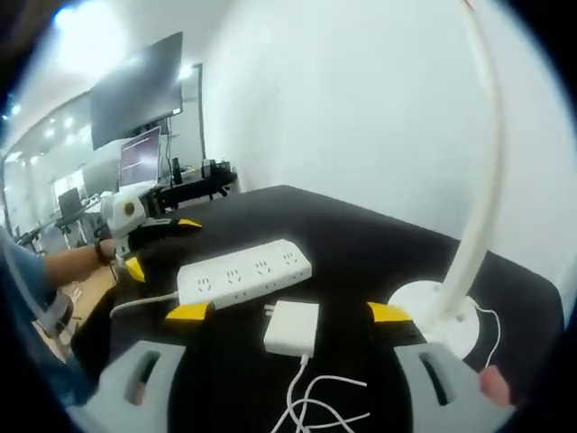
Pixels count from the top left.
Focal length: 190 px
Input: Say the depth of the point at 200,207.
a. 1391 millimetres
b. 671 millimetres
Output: b
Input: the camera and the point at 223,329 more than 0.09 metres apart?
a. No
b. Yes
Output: b
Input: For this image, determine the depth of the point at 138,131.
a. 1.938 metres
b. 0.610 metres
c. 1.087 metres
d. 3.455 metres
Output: b
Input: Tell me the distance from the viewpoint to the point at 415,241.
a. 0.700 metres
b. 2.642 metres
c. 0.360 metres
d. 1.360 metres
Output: c
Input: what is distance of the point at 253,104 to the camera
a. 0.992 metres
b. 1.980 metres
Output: a
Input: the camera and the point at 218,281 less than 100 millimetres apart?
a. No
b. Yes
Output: a
